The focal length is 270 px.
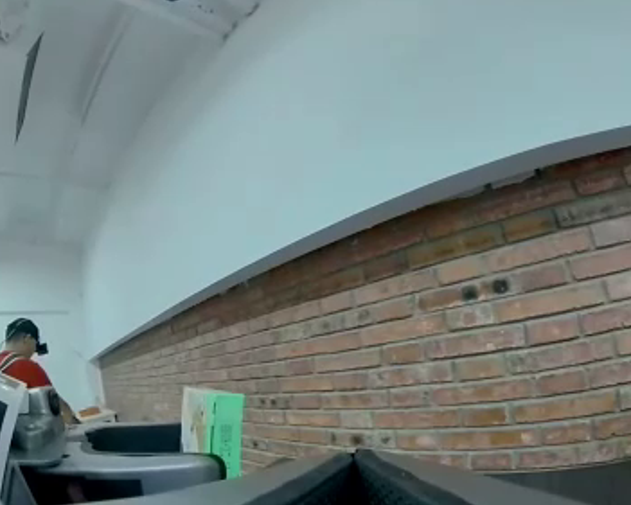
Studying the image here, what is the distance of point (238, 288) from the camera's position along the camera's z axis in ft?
3.647

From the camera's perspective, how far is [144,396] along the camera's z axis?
174.7 centimetres

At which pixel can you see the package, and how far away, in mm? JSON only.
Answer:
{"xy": [216, 423], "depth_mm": 142}

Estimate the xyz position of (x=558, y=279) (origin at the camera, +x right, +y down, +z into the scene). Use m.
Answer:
(0.514, 0.034, 0.442)

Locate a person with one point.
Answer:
(22, 353)

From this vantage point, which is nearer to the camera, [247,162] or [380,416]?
[380,416]

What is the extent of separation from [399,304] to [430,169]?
338mm

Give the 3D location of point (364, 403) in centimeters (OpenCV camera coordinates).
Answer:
(13.0, 42.3, 67.2)

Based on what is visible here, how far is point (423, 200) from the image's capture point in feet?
1.958

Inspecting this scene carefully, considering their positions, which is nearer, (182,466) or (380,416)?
(182,466)

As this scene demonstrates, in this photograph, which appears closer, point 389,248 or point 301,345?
point 389,248

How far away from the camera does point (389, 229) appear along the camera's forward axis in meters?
0.727

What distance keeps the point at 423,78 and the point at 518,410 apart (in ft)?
2.647

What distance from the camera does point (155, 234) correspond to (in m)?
1.424

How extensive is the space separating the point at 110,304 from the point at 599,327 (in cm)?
276.6

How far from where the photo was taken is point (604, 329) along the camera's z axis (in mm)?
355

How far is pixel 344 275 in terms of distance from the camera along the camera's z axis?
0.793 metres

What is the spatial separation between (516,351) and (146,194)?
201.7cm

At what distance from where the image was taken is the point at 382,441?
611 mm
